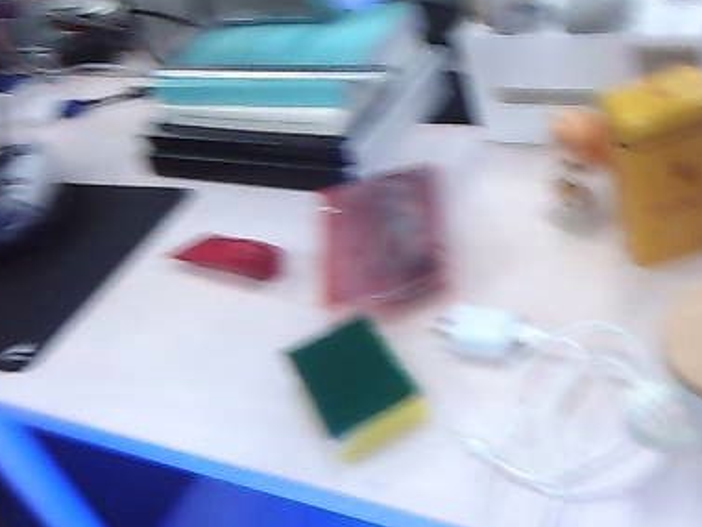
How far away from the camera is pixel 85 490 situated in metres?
1.41

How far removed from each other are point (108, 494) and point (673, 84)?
3.870 ft

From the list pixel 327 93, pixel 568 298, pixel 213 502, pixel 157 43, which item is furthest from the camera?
pixel 213 502

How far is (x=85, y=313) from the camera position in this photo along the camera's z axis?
0.83 m

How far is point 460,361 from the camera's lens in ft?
2.07

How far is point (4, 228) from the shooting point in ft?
3.01

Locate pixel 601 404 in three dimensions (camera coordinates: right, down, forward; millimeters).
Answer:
(170, 96, 561)

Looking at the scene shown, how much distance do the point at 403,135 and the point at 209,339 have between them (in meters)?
0.32

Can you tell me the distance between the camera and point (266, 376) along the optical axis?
2.249 feet

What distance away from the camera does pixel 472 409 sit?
593 mm

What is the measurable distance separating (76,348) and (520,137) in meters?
0.46

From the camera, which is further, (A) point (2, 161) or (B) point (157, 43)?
(B) point (157, 43)

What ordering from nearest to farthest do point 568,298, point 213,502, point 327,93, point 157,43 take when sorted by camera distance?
1. point 568,298
2. point 327,93
3. point 157,43
4. point 213,502

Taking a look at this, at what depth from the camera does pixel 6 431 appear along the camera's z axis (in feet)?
4.09

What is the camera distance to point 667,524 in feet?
1.58

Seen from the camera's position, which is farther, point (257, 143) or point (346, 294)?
point (257, 143)

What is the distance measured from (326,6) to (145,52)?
1.323ft

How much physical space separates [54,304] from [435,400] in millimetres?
418

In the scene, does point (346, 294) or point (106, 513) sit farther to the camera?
point (106, 513)

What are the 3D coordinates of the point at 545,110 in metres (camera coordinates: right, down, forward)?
(0.186, -0.147, 0.783)

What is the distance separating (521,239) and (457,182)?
0.400 ft

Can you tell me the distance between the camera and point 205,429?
0.66 m

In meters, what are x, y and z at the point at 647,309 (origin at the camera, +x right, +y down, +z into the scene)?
(0.223, 0.035, 0.614)
